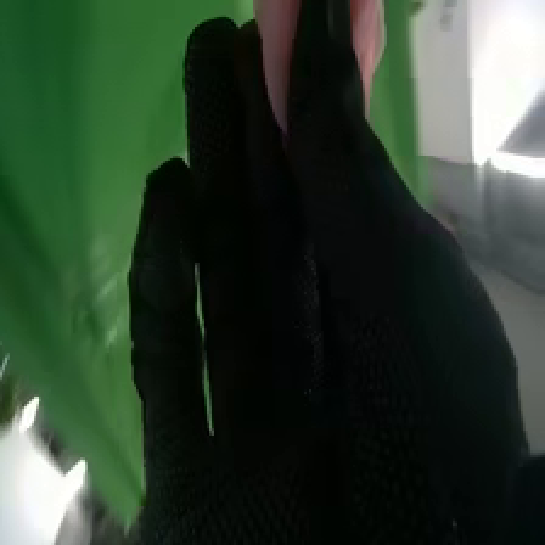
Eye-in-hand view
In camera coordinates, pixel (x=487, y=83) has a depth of 2.68 meters.
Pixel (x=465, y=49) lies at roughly 2.60 meters from the camera.
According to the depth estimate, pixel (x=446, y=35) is 2.66 meters from the camera.
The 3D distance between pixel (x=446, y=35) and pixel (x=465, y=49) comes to 0.19 meters.
